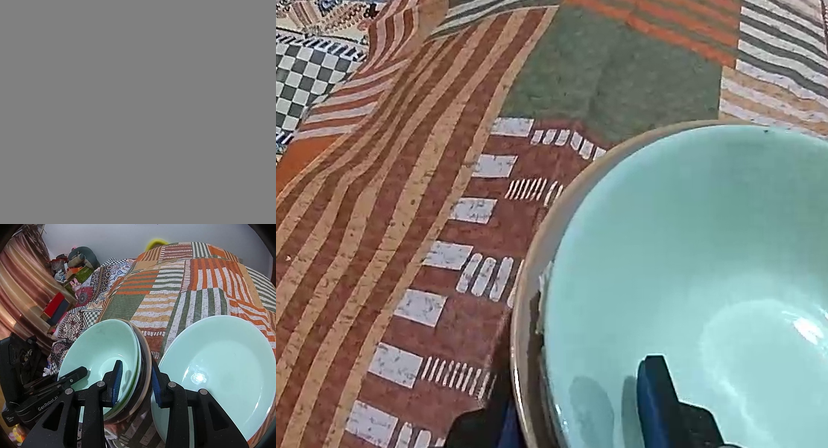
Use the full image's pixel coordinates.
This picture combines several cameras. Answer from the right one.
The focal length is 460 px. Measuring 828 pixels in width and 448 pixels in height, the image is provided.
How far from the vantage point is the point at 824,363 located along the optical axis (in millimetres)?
137

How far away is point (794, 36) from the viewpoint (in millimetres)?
288

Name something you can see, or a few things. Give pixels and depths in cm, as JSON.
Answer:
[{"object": "patchwork-covered bed", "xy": [407, 191], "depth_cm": 20.5}, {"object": "stacked bowls", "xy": [772, 295], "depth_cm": 14.9}]

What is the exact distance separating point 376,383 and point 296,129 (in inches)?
12.99

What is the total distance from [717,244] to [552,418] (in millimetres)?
84

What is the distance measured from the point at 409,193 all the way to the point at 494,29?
0.129 meters

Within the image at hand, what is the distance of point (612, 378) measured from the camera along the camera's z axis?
4.55 inches

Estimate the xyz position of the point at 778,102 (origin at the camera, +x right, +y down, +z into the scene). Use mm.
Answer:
(135, -76, 245)

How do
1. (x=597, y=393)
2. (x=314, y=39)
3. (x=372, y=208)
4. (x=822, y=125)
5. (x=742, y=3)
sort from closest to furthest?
(x=597, y=393)
(x=372, y=208)
(x=822, y=125)
(x=742, y=3)
(x=314, y=39)

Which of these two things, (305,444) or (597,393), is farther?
(305,444)

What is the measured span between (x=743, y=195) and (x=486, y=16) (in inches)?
8.82

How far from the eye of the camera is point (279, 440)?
5.69 inches

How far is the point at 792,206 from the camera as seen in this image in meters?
0.142

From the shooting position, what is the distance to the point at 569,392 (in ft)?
0.304

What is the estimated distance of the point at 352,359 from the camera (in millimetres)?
158

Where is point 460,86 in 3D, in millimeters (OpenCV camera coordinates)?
(-50, -76, 241)

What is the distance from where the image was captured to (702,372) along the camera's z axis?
0.446ft

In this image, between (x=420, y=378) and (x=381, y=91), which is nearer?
(x=420, y=378)
